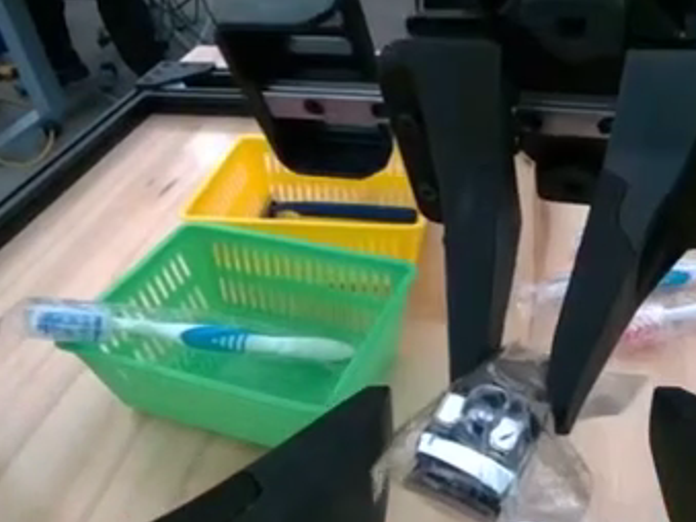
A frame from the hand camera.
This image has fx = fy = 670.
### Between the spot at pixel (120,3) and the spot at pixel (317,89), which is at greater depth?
The spot at pixel (120,3), by depth.

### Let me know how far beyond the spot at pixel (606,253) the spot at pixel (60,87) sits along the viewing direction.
It's 278.1 centimeters deeper.

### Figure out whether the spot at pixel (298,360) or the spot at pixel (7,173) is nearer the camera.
The spot at pixel (298,360) is nearer the lens.

